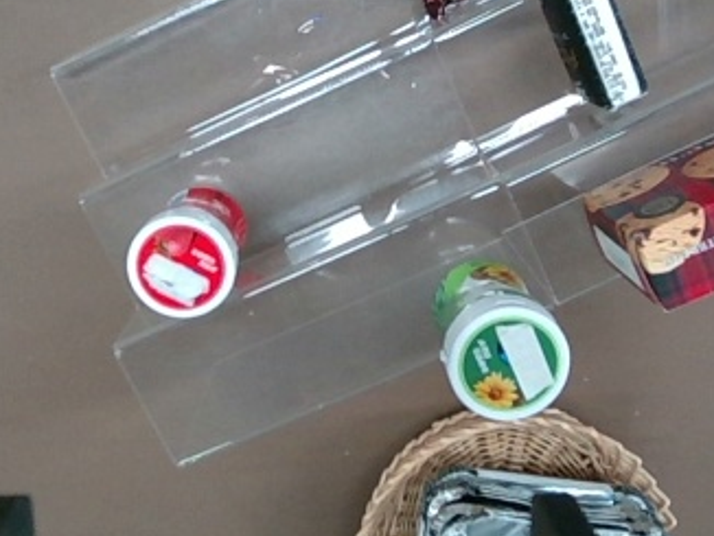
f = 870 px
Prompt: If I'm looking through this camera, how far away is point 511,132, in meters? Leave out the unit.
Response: 0.571

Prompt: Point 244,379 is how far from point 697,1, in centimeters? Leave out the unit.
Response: 36.9

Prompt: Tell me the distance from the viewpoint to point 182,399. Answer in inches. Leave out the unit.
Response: 19.9

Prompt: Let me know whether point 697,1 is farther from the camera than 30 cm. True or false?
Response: true

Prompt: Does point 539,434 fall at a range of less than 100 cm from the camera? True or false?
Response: true

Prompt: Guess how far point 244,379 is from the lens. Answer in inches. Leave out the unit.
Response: 20.0

